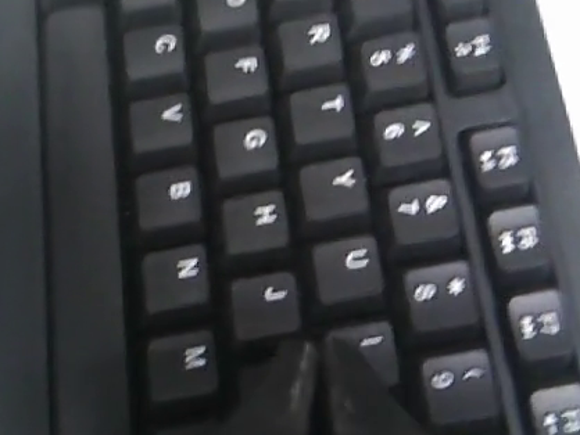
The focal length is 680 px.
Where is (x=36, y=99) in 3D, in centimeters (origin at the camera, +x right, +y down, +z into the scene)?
(-6.3, -2.9, 17.4)

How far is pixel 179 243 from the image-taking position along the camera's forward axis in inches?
6.18

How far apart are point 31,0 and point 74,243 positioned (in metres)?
0.069

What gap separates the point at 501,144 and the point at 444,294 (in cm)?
3.8

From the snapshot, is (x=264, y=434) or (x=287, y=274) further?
(x=287, y=274)

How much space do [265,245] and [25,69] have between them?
0.079 m

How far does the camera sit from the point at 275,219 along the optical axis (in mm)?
155

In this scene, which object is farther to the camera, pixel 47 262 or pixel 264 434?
pixel 47 262

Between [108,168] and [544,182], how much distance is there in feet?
0.330

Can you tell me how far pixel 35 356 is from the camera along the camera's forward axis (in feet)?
0.504

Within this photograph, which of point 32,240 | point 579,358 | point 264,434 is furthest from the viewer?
point 32,240

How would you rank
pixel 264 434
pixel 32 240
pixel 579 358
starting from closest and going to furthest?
1. pixel 264 434
2. pixel 579 358
3. pixel 32 240

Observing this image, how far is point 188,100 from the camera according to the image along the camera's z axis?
0.543 ft

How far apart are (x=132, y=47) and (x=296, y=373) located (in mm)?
104

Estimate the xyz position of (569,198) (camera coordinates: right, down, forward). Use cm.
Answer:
(6.3, -0.4, 15.4)

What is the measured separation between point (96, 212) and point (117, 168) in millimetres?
12

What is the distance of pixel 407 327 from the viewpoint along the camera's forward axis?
0.145 metres

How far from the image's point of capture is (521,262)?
14.7 centimetres

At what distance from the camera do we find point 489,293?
5.81 inches

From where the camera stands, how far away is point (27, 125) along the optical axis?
0.563ft

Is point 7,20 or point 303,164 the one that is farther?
point 7,20

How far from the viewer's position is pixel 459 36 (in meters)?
0.164

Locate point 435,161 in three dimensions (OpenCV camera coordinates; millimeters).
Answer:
(33, -13, 156)
